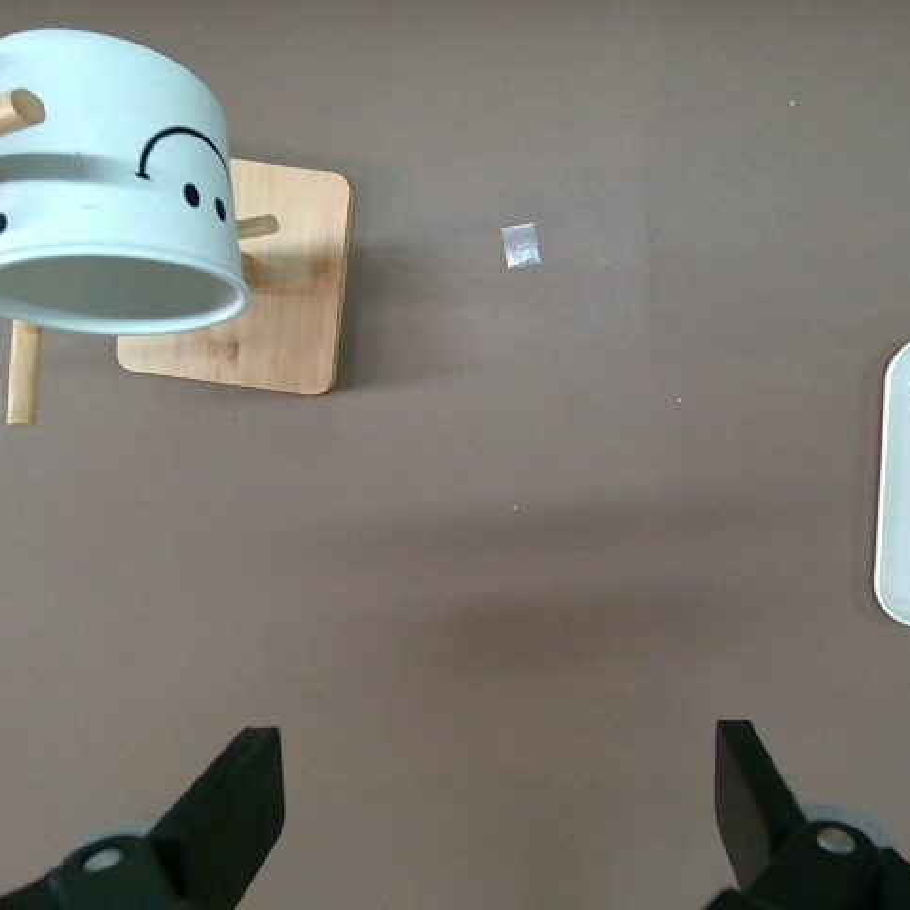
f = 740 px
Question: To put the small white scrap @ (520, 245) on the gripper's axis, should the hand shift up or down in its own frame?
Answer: up

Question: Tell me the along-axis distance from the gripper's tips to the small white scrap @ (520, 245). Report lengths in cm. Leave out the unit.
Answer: 39.1

